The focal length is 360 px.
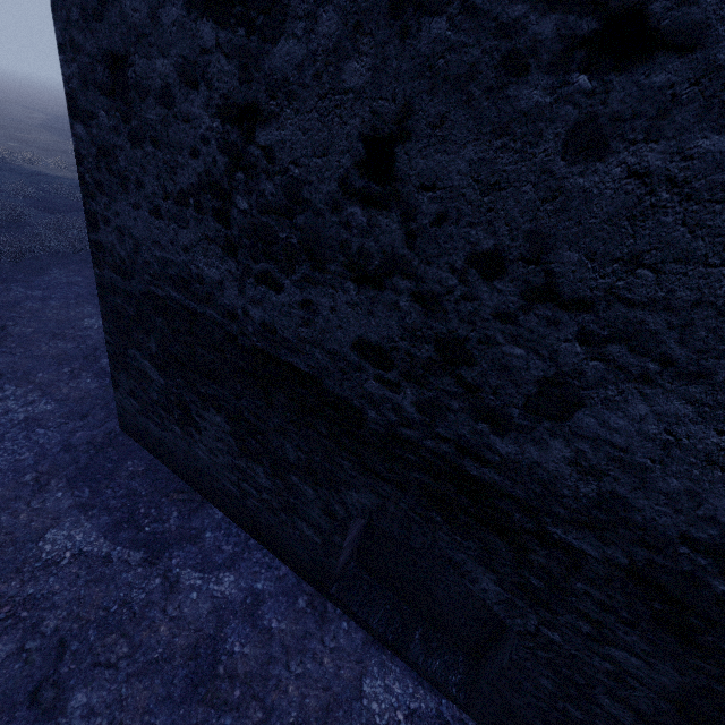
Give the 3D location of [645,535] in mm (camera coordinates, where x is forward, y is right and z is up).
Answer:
(1749, 1364, -834)

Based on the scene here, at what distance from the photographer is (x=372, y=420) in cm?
241

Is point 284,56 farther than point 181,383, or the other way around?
point 181,383

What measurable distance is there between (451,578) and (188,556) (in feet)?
8.50

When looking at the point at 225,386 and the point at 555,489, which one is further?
the point at 225,386

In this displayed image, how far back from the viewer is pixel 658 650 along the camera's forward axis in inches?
76.0

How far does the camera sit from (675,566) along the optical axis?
173 cm

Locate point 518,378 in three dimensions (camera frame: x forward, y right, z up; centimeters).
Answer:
(180, 77, -8)

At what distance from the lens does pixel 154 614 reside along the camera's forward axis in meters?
3.20

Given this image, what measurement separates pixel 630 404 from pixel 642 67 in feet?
4.09

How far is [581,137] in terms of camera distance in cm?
134

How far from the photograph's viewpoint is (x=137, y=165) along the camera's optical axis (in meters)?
2.81

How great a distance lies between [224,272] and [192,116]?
0.99 meters

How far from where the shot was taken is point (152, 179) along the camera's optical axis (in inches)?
109

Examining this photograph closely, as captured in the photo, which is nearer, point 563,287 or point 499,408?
point 563,287

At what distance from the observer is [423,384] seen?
6.89 ft

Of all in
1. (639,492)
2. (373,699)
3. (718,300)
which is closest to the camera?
(718,300)

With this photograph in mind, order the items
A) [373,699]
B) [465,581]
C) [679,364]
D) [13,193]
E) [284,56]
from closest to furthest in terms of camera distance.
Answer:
[679,364], [284,56], [465,581], [373,699], [13,193]

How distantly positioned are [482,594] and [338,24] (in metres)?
3.36

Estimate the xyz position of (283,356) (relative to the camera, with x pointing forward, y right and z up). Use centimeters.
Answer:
(264, -57, 5)

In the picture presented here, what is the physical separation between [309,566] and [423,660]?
1278 millimetres

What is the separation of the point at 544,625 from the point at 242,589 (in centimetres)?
268

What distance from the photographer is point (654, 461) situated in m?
1.61
